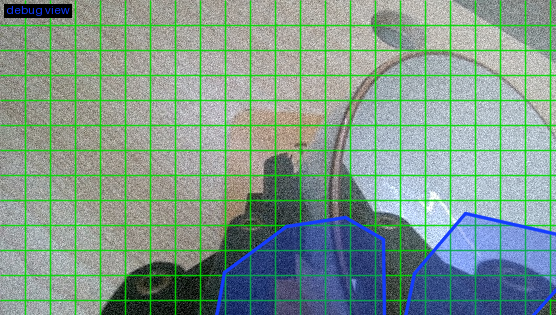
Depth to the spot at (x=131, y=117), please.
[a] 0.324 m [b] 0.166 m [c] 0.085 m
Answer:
[b]
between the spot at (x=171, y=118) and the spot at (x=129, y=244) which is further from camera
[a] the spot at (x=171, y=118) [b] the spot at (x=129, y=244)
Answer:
[a]
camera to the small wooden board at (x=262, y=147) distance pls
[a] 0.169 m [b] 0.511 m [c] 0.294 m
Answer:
[a]
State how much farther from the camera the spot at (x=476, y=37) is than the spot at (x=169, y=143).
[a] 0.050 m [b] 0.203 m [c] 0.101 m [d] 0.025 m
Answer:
[c]
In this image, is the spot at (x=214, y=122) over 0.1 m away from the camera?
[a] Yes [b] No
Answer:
[a]
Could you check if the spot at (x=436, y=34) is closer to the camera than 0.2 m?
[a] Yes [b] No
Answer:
[b]
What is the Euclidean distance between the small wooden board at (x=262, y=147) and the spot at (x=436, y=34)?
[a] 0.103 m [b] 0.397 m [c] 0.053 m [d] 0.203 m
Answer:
[d]
